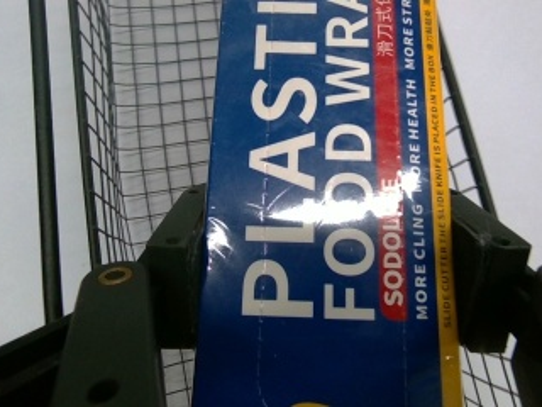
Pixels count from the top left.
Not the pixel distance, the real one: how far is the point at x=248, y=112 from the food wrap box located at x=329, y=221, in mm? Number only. 31
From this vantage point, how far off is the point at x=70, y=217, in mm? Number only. 208
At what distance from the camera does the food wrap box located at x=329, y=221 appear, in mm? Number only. 79
